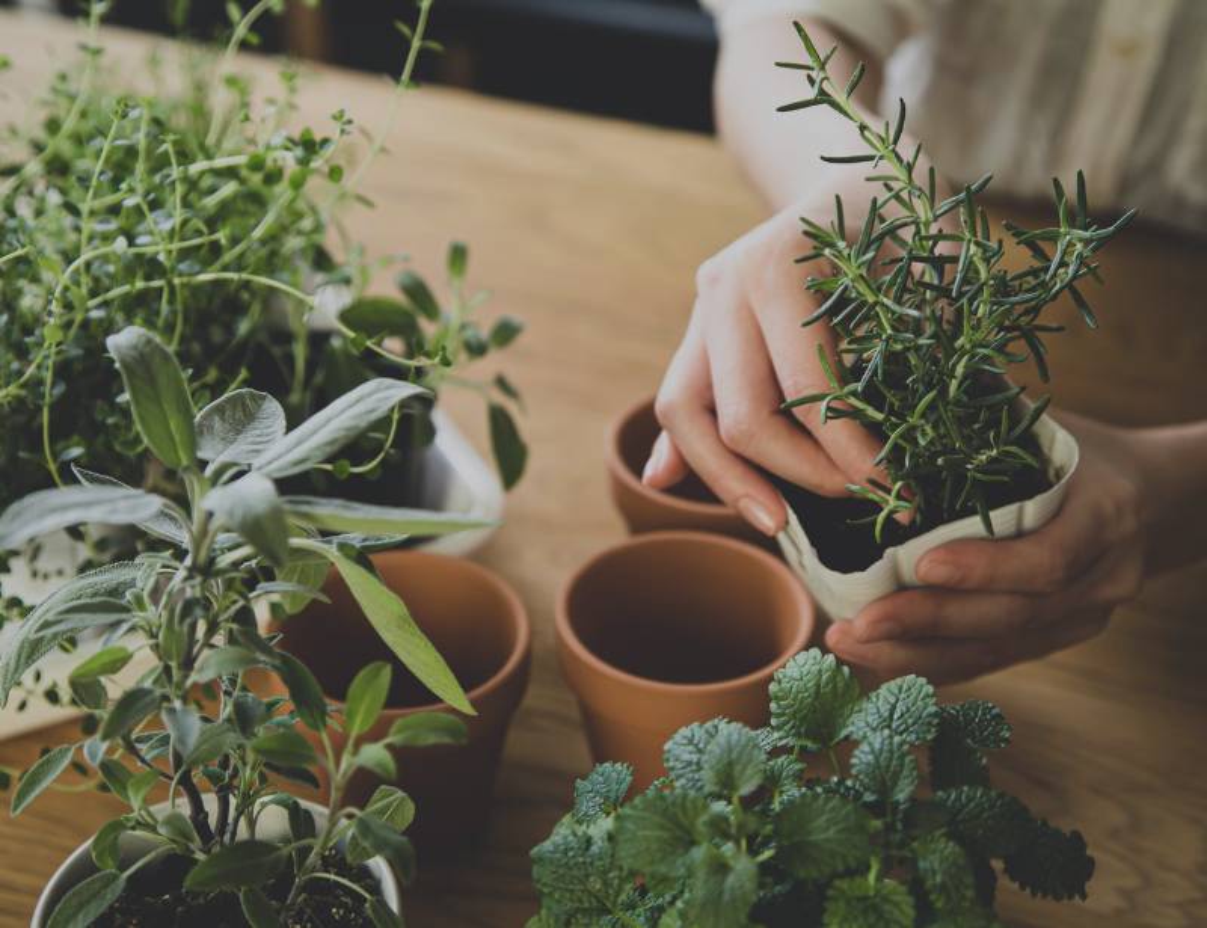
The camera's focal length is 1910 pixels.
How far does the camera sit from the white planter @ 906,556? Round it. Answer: From the viewpoint of this photo, the white planter @ 906,556 is 24 inches away.
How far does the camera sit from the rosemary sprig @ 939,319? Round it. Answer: From the viewpoint of this photo, the rosemary sprig @ 939,319 is 22 inches away.
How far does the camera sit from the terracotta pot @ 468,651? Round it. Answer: From the viewpoint of this photo, the terracotta pot @ 468,651 is 26 inches away.
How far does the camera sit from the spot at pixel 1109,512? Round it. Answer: From the viewpoint of this photo, the spot at pixel 1109,512 is 26 inches away.
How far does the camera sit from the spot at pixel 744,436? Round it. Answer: From the viewpoint of this photo, the spot at pixel 744,436 is 25 inches away.
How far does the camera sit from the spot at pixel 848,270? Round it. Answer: From the viewpoint of this photo, the spot at pixel 848,270 is 22 inches away.
